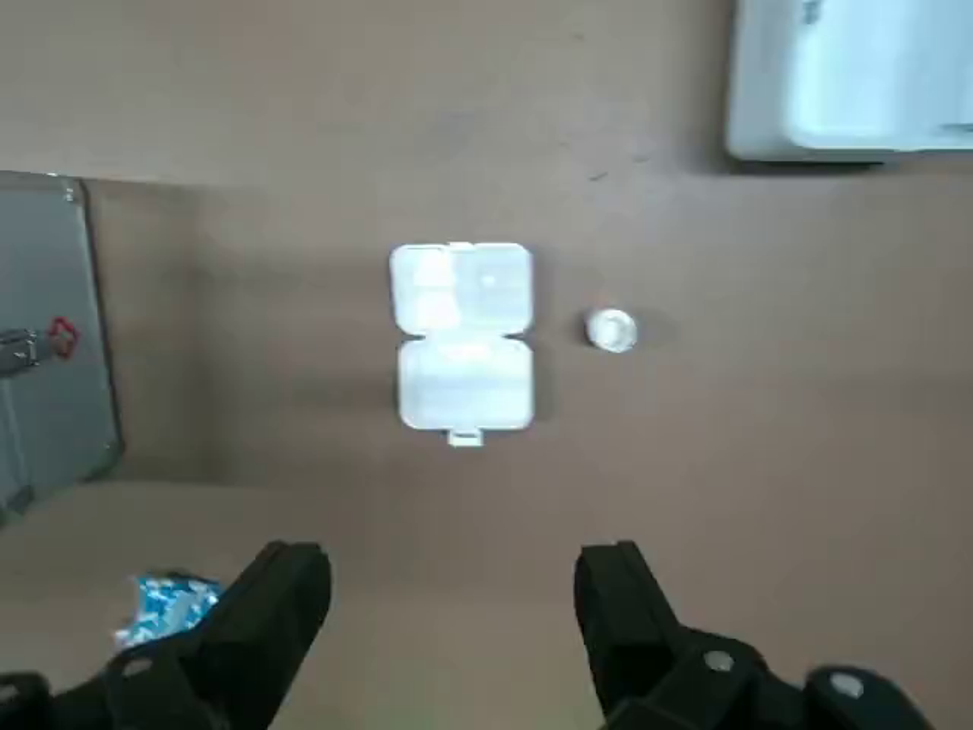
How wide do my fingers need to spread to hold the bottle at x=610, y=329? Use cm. 4.1
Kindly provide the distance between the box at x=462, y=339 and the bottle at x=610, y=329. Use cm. 12.0
